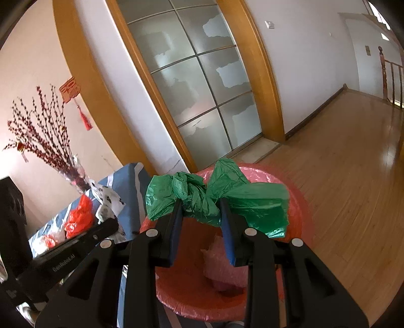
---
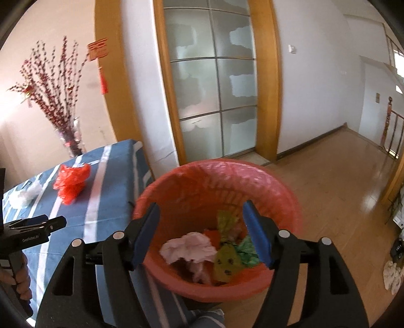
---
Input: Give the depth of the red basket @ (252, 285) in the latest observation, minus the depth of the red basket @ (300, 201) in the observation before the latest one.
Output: -5.7 cm
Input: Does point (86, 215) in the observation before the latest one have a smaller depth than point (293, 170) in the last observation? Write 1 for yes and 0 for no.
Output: 1
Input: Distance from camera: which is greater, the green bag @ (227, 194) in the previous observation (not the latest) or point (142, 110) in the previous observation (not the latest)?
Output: point (142, 110) in the previous observation (not the latest)
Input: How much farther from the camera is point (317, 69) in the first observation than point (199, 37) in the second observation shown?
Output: 38.0 cm
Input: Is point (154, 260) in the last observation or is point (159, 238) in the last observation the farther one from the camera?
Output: point (159, 238) in the last observation
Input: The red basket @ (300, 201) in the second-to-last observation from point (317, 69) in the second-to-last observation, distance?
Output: 226.0 cm
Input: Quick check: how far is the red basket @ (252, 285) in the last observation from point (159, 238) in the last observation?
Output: 19.2 cm
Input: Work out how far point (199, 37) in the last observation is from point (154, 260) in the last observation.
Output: 141.7 cm
